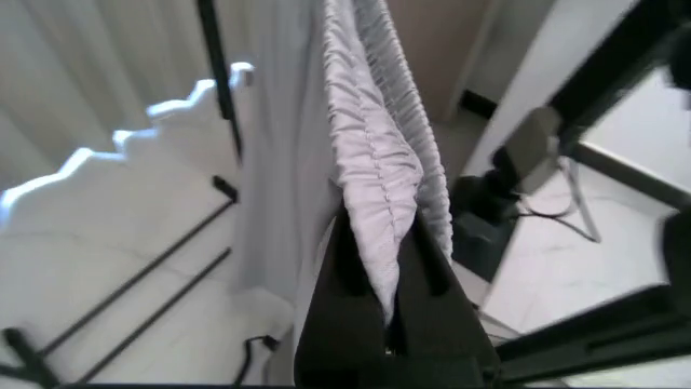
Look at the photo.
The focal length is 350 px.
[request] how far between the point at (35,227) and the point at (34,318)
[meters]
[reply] I get 0.328 metres.
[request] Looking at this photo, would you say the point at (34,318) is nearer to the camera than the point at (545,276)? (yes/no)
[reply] yes
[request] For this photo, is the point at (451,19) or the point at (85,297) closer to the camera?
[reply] the point at (85,297)
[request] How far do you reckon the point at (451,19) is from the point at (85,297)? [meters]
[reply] Approximately 1.589 metres.
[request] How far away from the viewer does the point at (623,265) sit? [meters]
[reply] It's roughly 1.309 metres from the lens.
